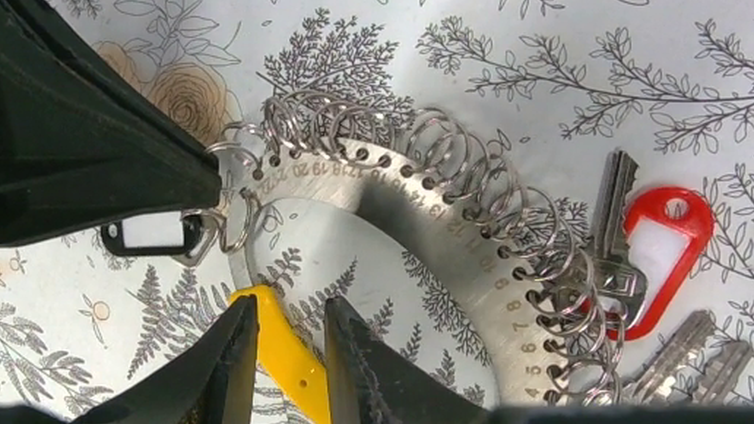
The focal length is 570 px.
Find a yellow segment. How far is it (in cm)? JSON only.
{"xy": [287, 361], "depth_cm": 21.0}
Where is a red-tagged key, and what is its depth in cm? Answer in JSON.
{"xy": [671, 220], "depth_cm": 16.5}
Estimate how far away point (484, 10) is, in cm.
18.3
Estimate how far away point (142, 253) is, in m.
0.228
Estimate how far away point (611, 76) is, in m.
0.171
